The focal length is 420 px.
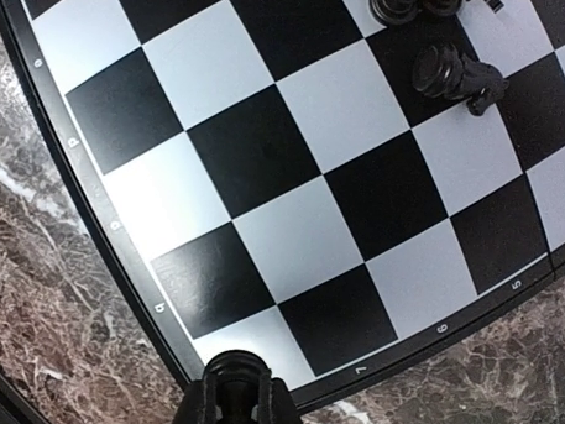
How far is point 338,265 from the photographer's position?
0.442 ft

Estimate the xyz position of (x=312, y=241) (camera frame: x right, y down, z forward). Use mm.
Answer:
(9, 9, 133)

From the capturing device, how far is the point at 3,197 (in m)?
0.147

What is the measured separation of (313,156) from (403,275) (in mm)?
49

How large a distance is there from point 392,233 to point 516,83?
2.62 inches

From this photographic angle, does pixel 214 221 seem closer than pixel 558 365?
Yes

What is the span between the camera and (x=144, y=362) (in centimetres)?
15.9

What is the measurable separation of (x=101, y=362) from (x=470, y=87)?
171 millimetres

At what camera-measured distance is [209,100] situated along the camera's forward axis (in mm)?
125

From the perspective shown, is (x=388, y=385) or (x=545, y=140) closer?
(x=545, y=140)

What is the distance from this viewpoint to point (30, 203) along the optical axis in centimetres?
14.8

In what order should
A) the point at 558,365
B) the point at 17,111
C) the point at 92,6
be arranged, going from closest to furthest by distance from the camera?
the point at 92,6 < the point at 17,111 < the point at 558,365

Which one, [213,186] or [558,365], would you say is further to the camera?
[558,365]

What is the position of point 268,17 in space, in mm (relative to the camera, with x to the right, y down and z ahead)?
(-3, -59, 121)

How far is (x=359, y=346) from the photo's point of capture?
0.460ft

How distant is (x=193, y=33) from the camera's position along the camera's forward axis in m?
0.122

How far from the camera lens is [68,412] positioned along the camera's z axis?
0.164 meters

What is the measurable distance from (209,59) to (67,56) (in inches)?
1.95

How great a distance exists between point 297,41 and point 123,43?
0.183 feet

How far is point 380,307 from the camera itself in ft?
0.451

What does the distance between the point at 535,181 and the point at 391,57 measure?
0.219 ft

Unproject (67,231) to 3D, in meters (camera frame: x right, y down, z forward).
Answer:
(-0.083, 0.009, 0.150)

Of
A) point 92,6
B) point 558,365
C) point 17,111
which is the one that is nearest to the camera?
point 92,6
